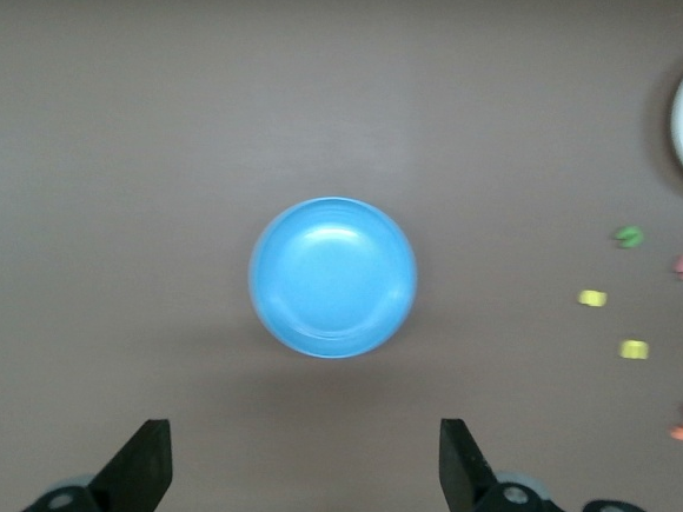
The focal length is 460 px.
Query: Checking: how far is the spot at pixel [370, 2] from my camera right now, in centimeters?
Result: 55.8
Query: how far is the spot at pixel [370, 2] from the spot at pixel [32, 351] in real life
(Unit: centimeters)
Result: 60.8
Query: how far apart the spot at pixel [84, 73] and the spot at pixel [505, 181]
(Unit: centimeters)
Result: 53.9
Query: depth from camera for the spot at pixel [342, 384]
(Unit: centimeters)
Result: 59.0
